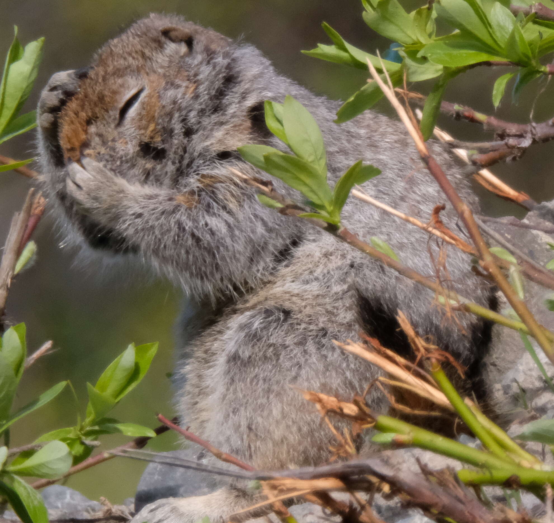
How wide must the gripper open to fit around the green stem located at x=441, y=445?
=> 0.004 m
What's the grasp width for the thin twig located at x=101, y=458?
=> 0.003 m
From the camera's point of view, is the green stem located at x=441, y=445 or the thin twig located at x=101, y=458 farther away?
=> The thin twig
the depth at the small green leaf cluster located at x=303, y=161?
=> 0.235 m
